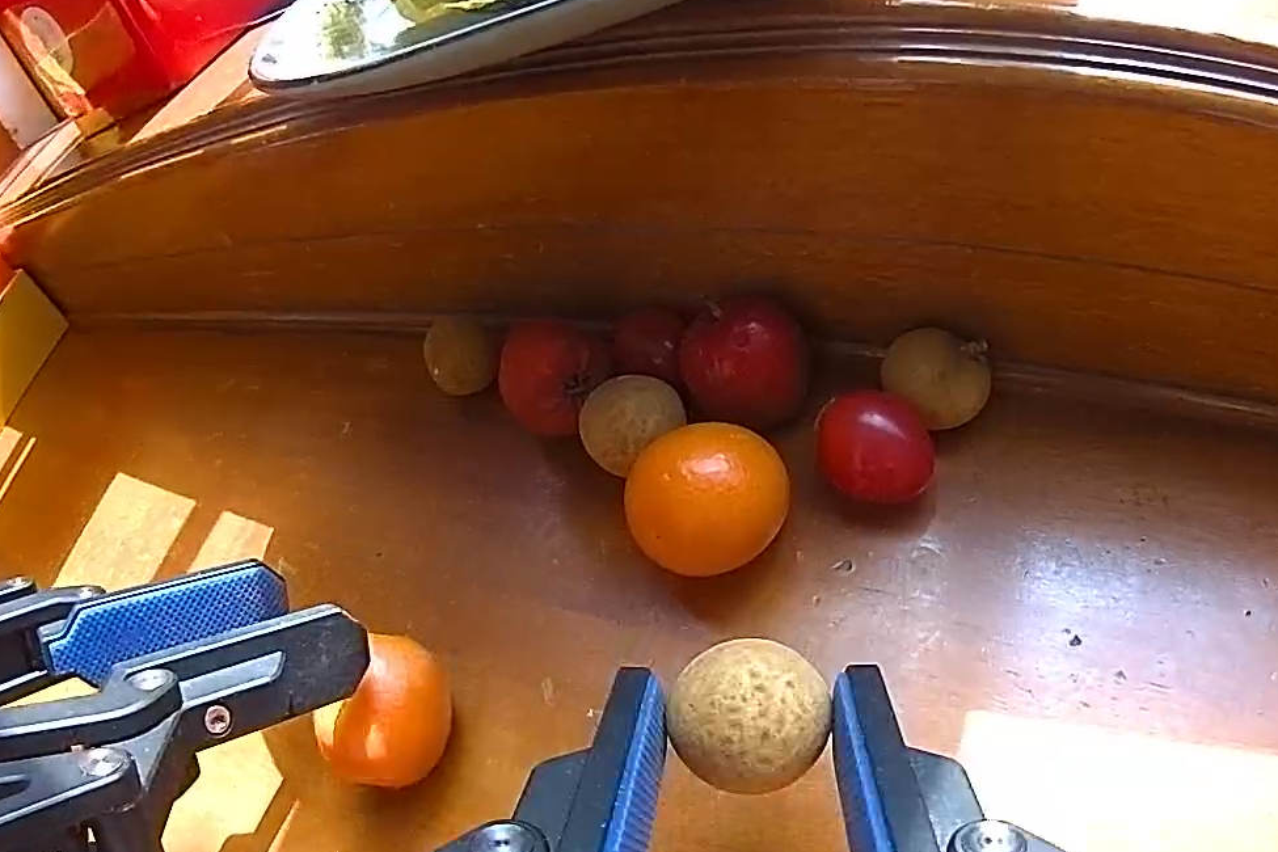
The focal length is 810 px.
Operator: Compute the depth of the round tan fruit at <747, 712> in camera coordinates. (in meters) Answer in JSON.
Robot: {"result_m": 0.114}
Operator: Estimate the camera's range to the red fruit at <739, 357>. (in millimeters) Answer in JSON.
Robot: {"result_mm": 188}
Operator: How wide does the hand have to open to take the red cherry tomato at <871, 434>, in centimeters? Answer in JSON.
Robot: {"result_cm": 2.6}
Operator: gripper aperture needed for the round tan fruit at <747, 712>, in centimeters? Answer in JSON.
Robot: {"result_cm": 2.4}
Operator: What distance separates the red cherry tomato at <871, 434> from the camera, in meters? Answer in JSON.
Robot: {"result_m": 0.174}
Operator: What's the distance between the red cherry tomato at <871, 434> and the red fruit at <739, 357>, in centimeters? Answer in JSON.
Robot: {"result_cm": 3.7}
